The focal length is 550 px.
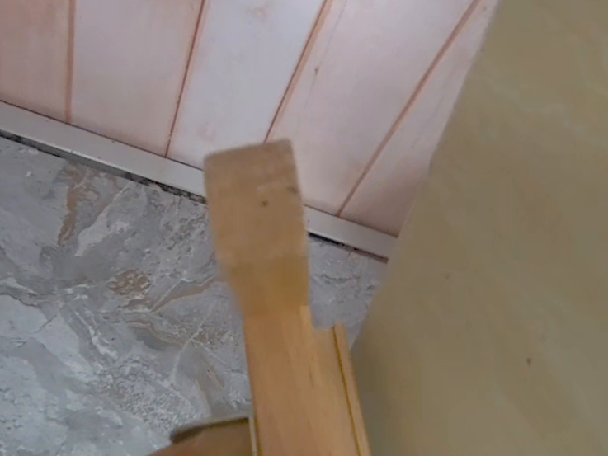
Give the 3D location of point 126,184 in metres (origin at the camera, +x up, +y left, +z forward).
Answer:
(0.025, 0.118, 0.371)

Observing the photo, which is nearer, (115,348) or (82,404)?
(82,404)

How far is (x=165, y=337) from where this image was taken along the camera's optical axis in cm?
32.6

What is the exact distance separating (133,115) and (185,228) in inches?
3.27

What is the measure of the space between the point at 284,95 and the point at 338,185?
8.5 cm

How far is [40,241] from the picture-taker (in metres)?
0.33

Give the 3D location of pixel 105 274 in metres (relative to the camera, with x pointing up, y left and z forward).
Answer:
(-0.028, 0.121, 0.334)

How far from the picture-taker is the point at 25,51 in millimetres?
345

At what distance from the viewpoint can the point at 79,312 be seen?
0.32 m

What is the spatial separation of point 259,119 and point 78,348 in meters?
0.18

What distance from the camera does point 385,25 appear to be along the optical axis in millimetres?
323

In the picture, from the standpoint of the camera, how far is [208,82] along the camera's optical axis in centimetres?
36.1

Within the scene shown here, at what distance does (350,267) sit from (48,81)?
9.06 inches

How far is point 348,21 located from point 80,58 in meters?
0.16

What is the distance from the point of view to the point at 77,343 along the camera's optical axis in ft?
1.01

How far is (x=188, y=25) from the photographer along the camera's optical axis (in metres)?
0.33

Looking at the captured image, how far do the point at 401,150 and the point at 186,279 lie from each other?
168 mm

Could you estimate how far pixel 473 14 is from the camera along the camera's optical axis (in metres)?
0.32

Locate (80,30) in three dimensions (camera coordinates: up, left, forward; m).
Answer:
(0.106, 0.130, 0.333)
